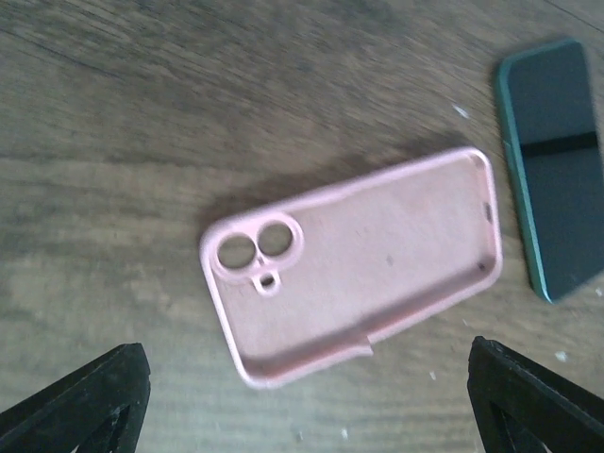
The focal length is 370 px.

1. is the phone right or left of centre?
right
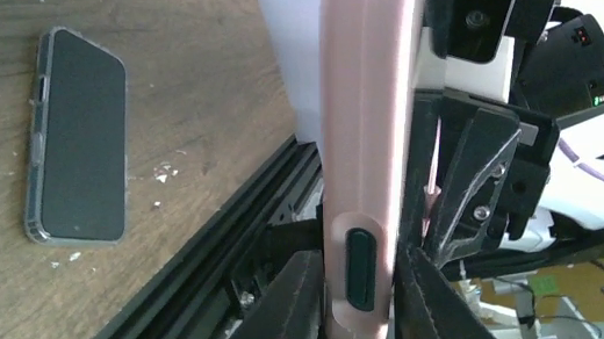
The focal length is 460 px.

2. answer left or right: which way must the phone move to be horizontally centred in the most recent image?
right
